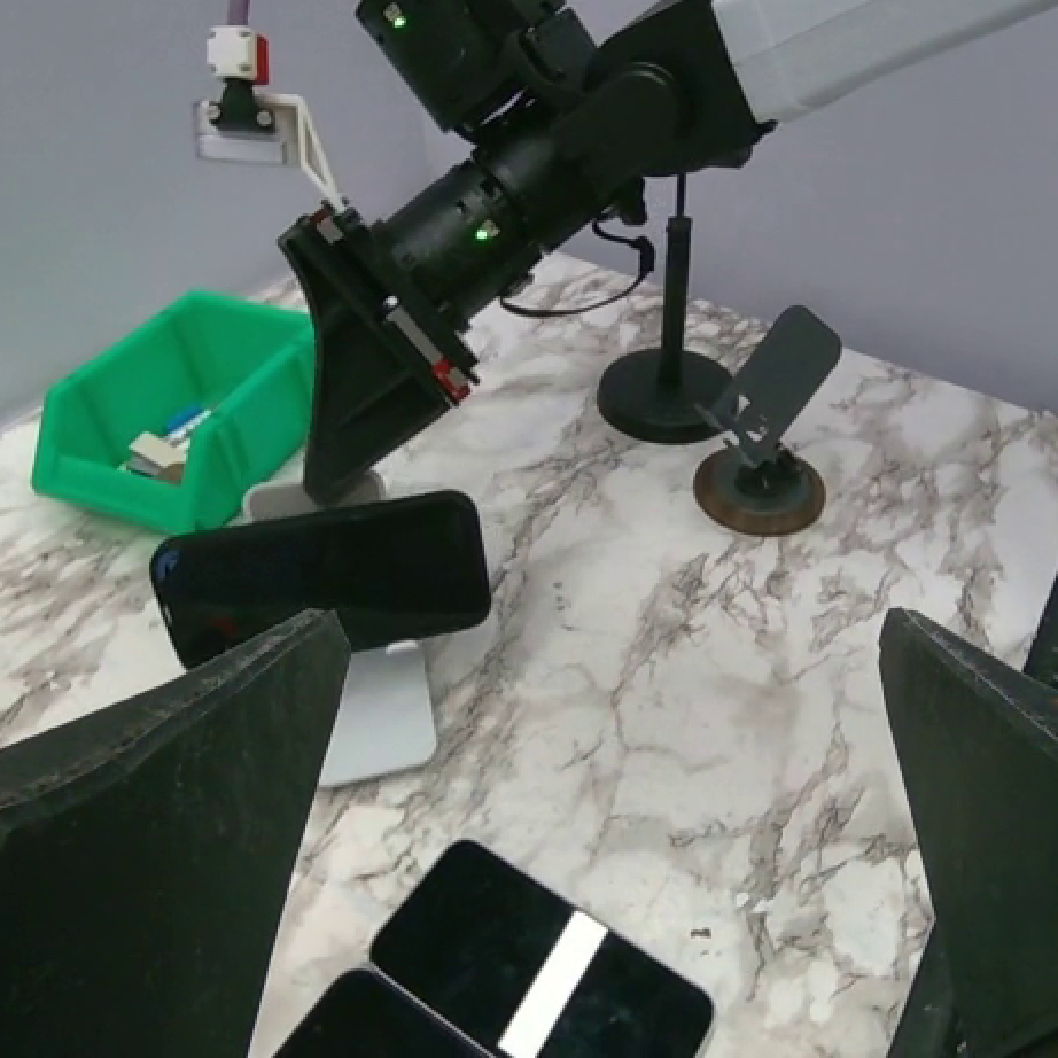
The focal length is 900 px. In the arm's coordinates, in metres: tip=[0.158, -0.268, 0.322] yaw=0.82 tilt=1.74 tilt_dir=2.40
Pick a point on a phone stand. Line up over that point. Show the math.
Phone stand: at (386, 724)
Where the gripper would land: below the image
Gap right in the image ≈ -0.124 m
Gap up in the image ≈ 0.191 m
Image right, in the arm's axes = (cos(yaw), sin(yaw)) = (cos(0.82), sin(0.82)) = (0.682, 0.731)
Image up, in the arm's axes = (-sin(yaw), cos(yaw)) = (-0.731, 0.682)
Move = gap right * image right + gap up * image up = -0.124 * (0.682, 0.731) + 0.191 * (-0.731, 0.682) = (-0.224, 0.040) m
Target = tip + move = (0.158, -0.268) + (-0.224, 0.040) = (-0.066, -0.228) m
Length of the move = sqrt((-0.224)^2 + 0.040^2) = 0.228 m
Lined up before the move (within 0.02 m)? 0.228 >= 0.02, so no
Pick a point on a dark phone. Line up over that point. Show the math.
Dark phone: at (361, 1017)
Where the gripper would land: below the image
Gap right in the image ≈ -0.104 m
Gap up in the image ≈ 0.047 m
Image right, in the arm's axes = (cos(yaw), sin(yaw)) = (cos(0.82), sin(0.82)) = (0.682, 0.731)
Image up, in the arm's axes = (-sin(yaw), cos(yaw)) = (-0.731, 0.682)
Move = gap right * image right + gap up * image up = -0.104 * (0.682, 0.731) + 0.047 * (-0.731, 0.682) = (-0.105, -0.044) m
Target = tip + move = (0.158, -0.268) + (-0.105, -0.044) = (0.053, -0.312) m
Length of the move = sqrt((-0.105)^2 + (-0.044)^2) = 0.114 m
Lined up before the move (within 0.02 m)? 0.114 >= 0.02, so no
